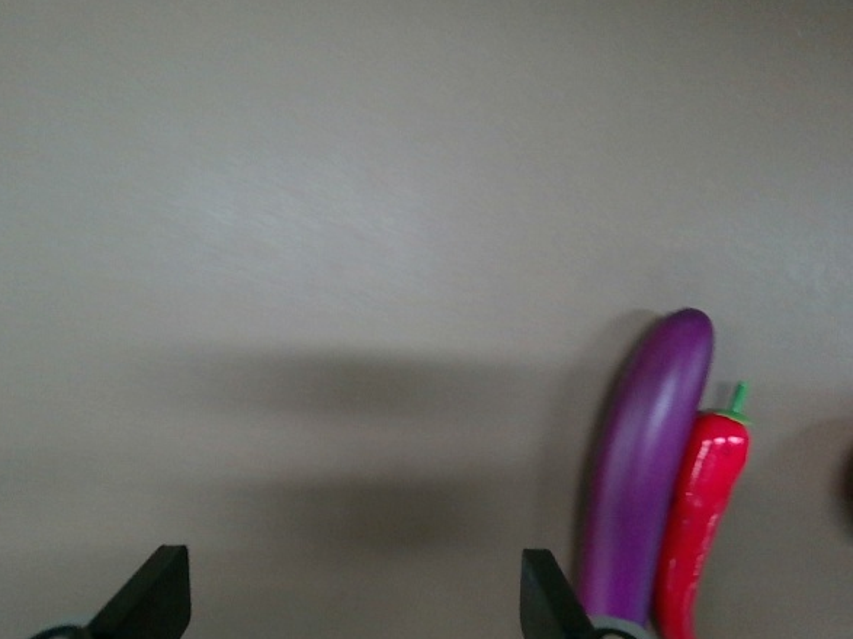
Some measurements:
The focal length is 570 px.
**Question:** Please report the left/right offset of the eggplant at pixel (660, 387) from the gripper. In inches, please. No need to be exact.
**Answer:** Probably 6 inches right.

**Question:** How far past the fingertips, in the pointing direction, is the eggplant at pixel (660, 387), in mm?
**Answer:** About 115 millimeters along the axis.

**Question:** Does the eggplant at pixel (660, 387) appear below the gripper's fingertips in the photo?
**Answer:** No.

